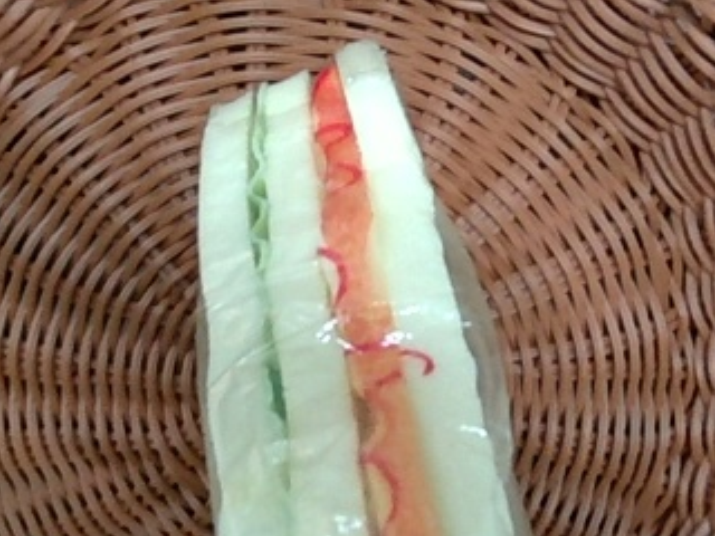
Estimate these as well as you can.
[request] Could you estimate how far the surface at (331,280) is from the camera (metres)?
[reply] 0.159m
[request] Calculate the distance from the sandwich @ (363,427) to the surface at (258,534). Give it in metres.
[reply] 0.024m
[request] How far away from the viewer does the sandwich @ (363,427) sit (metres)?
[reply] 0.145m
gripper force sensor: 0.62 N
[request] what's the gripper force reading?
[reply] 0.62 N
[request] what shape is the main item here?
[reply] It's a long, layered wedge that narrows toward the top of the image.
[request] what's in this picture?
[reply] A plastic-wrapped sandwich with pale bread and green and orange-red fillings is lying in a brown woven basket.
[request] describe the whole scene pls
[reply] The view is filled by brown wicker weave, with strands fanning out and curving around the middle. A sandwich in clear, shiny wrap lies on it and runs off the bottom edge of the frame. Its layers are pale, with a thin green filling on the left and an orange-red one with thin red curls on the right.
